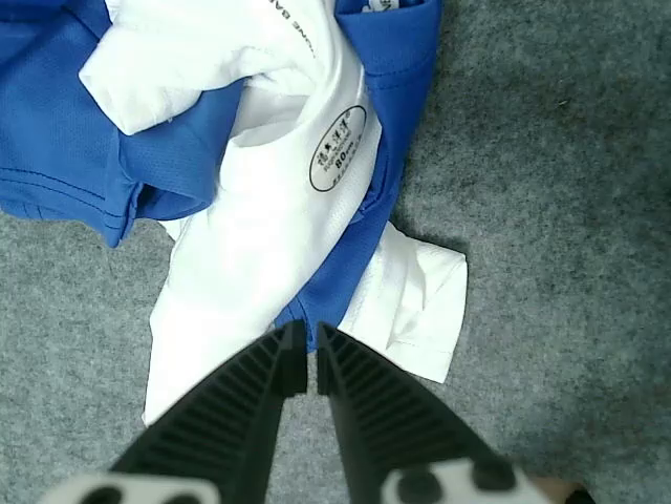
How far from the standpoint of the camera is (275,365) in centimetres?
10.8

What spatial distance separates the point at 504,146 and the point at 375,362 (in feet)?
0.507

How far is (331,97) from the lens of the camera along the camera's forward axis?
0.150 m

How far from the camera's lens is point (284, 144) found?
15.4 centimetres

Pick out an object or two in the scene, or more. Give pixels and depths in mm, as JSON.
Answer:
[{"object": "white shirt", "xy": [262, 211], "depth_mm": 168}]

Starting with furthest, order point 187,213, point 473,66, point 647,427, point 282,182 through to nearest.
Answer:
point 647,427 → point 473,66 → point 187,213 → point 282,182

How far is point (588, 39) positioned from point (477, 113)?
0.056m

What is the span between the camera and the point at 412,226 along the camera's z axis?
0.235m

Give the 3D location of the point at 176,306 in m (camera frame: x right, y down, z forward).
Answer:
(-0.064, 0.022, 0.194)

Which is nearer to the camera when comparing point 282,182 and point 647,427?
point 282,182

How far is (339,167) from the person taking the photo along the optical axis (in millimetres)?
169

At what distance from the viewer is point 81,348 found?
270 mm

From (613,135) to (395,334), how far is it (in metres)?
0.135

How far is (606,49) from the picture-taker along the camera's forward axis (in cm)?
21.0

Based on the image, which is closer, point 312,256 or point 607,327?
point 312,256

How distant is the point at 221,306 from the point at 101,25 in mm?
129

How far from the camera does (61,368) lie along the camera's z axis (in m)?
0.274

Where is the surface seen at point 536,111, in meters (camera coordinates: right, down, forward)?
(0.093, -0.065, 0.219)
